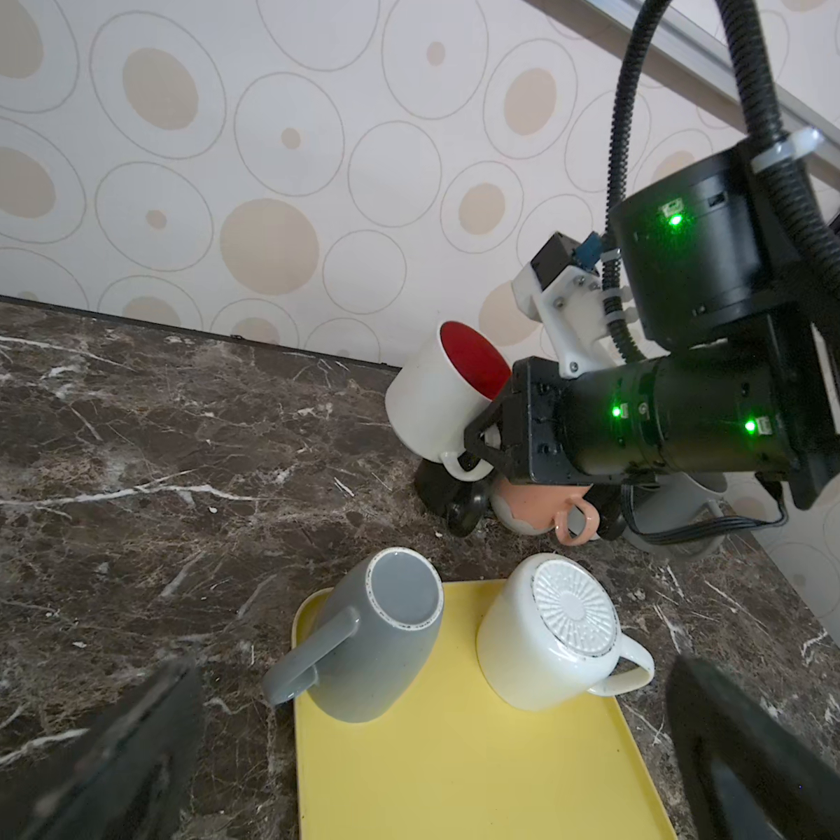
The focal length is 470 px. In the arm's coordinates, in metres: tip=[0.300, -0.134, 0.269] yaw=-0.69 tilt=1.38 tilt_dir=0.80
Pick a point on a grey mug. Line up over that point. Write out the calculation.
Grey mug: at (360, 657)
Where the gripper would land: below the image
Offset right in the image ~ 0.029 m
Offset up in the image ~ 0.097 m
Image right, in the arm's axes = (cos(yaw), sin(yaw)) = (cos(-0.69), sin(-0.69)) = (0.771, -0.637)
Image up, in the arm's axes = (-sin(yaw), cos(yaw)) = (0.637, 0.771)
Move = offset right * image right + offset up * image up = 0.029 * (0.771, -0.637) + 0.097 * (0.637, 0.771) = (0.084, 0.056) m
Goal = tip + move = (0.300, -0.134) + (0.084, 0.056) = (0.384, -0.078) m
Length of the move = sqrt(0.084**2 + 0.056**2) = 0.101 m
Lined up already (within 0.02 m)? 0.101 >= 0.02, so no
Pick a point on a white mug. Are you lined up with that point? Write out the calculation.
White mug: at (551, 642)
Where the gripper would land: below the image
Offset right in the image ~ 0.159 m
Offset up in the image ~ 0.123 m
Image right, in the arm's axes = (cos(yaw), sin(yaw)) = (cos(-0.69), sin(-0.69)) = (0.771, -0.637)
Image up, in the arm's axes = (-sin(yaw), cos(yaw)) = (0.637, 0.771)
Move = offset right * image right + offset up * image up = 0.159 * (0.771, -0.637) + 0.123 * (0.637, 0.771) = (0.201, -0.006) m
Goal = tip + move = (0.300, -0.134) + (0.201, -0.006) = (0.501, -0.140) m
Length of the move = sqrt(0.201**2 + (-0.006)**2) = 0.201 m
Lined up (within 0.02 m)? 0.201 >= 0.02, so no
